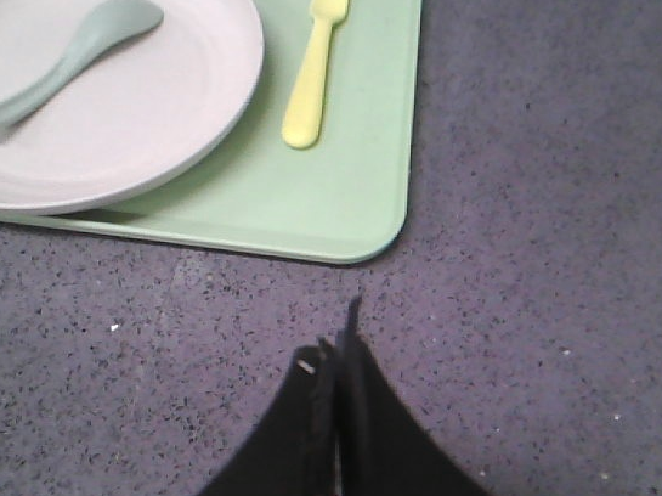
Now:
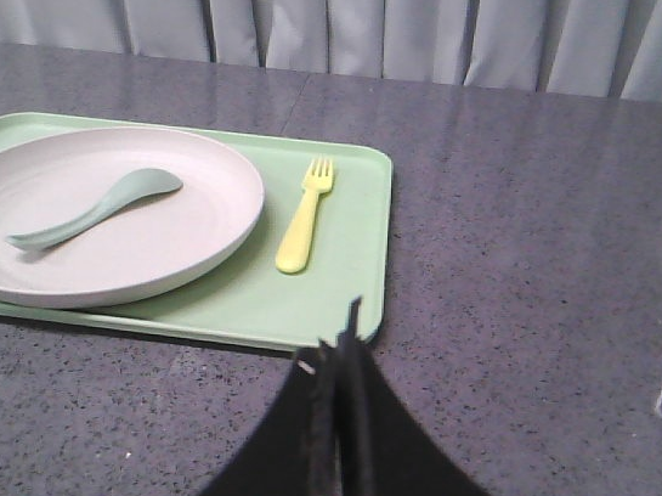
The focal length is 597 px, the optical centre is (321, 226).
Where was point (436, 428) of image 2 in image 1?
[461, 346]
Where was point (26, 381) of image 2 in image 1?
[18, 298]
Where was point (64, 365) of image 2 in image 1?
[58, 277]
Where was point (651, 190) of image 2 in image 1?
out of view
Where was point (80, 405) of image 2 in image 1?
[81, 327]
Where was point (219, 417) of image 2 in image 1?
[229, 339]
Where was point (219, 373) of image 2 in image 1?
[226, 284]
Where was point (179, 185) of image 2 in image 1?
[159, 17]
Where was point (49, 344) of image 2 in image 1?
[37, 251]
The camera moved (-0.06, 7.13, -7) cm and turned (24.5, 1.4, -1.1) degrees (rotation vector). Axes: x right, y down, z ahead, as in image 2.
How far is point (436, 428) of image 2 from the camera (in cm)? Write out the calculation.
In image 1: (461, 346)
Lens distortion: small
Without the rotation = (461, 346) rotated by (-24.5, -1.4, 1.1) degrees = (468, 659)
Parallax in y = 659 - 428 = 231 px
Pixels from centre = 659 - 226 = 433 px
Depth = (focal length × move down - pixels from centre × move ahead) / parallax = (597 × 7.13 - 433 × (-7)) / 231 = (4256.61 - (-3031)) / 231 = 7287.61 / 231 = 31.5 cm
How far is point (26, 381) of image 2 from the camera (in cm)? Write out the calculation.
In image 1: (18, 298)
Lens distortion: small
Without the rotation = (18, 298) rotated by (-24.5, -1.4, 1.1) degrees = (-56, 586)
Parallax in y = 586 - 381 = 205 px
Pixels from centre = 586 - 226 = 360 px
Depth = (focal length × move down - pixels from centre × move ahead) / parallax = (597 × 7.13 - 360 × (-7)) / 205 = (4256.61 - (-2520)) / 205 = 6776.61 / 205 = 33.1 cm
